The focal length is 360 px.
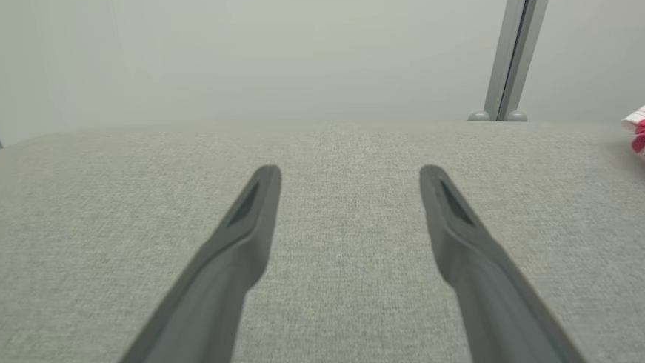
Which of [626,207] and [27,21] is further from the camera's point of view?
[27,21]

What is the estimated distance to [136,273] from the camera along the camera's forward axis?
215 millimetres

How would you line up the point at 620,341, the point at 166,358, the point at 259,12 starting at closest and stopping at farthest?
the point at 166,358 → the point at 620,341 → the point at 259,12

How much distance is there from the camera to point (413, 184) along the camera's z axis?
26.1 cm

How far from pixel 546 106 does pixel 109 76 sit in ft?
2.652

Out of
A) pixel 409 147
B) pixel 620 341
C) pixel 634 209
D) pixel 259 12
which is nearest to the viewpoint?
pixel 620 341

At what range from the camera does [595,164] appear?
0.267 meters

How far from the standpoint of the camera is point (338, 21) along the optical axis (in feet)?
1.885

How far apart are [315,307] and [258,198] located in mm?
117

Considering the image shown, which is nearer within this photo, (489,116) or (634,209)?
(634,209)

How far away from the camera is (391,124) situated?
351mm

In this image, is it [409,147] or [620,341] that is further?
[409,147]

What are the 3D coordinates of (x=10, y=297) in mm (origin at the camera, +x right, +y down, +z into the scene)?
(-166, 62, 209)

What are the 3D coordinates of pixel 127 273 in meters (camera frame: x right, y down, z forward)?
(-0.108, 0.051, 0.215)

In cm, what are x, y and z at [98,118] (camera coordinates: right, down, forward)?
(-43.2, -12.2, 73.2)

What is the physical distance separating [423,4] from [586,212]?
444 mm

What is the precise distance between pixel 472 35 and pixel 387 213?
47.1 centimetres

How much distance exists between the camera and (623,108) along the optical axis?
61.4cm

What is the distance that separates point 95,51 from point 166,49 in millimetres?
131

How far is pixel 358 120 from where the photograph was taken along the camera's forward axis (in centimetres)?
68.3

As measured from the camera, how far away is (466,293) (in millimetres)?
74

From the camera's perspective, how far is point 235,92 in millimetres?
672

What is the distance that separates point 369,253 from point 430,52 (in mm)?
487
